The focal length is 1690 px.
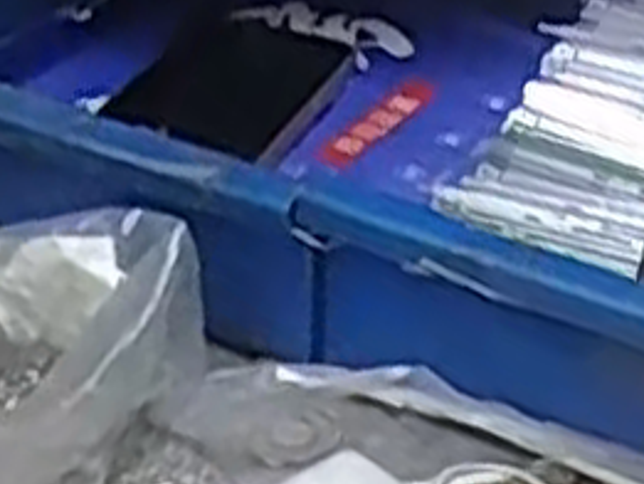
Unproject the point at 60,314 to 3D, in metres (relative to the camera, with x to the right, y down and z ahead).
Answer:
(-0.076, 0.021, 0.517)

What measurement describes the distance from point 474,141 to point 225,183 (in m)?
0.182

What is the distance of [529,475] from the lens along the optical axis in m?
0.494

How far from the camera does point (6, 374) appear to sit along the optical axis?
536mm

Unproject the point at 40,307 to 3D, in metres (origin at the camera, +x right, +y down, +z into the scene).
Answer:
(-0.081, 0.019, 0.518)

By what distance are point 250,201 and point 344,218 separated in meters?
0.030

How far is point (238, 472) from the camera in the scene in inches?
20.11

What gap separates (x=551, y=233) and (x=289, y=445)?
0.441 feet

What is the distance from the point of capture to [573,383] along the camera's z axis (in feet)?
1.599

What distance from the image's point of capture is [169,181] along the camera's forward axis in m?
0.510

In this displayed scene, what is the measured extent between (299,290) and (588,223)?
0.135 m

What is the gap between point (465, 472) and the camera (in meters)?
0.497

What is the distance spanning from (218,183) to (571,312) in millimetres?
111

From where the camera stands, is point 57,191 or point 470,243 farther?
point 57,191

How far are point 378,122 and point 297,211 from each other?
0.195 m

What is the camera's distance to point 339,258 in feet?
1.628

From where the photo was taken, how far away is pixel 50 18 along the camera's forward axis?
0.688 metres

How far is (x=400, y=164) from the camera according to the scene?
25.87 inches

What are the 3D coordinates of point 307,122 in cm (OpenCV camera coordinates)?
(-0.5, -4.8, 68.2)
